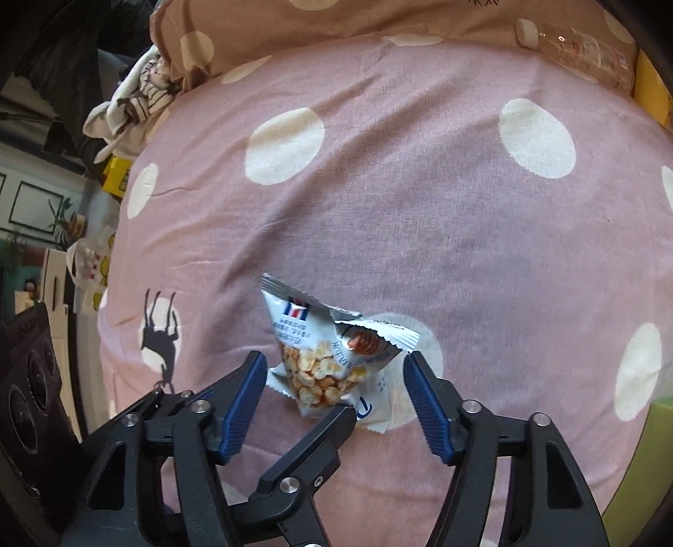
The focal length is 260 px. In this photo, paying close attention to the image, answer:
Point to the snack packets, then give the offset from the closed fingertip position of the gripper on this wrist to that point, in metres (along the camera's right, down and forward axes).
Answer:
[320,358], offset (-0.007, -0.007, -0.025)

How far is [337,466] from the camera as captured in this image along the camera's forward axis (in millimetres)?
84

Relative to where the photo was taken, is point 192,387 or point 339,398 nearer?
point 339,398

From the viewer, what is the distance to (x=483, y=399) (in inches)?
4.51

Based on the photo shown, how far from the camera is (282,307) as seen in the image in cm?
11.5

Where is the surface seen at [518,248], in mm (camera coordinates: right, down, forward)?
(102, -22, 117)

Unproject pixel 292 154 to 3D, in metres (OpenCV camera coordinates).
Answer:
(-0.030, -0.095, 0.165)

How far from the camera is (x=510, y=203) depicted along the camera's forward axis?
4.72 inches

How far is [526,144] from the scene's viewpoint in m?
0.12

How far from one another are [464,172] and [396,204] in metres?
0.05

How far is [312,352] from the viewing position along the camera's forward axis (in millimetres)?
106

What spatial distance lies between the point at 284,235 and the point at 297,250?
1.4 cm

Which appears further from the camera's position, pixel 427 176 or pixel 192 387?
pixel 192 387

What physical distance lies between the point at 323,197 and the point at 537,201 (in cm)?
13.5

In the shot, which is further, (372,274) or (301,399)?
(372,274)

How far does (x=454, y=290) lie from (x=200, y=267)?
17.5cm

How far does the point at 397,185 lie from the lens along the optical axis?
14.2 centimetres

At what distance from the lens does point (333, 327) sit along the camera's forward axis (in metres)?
0.10
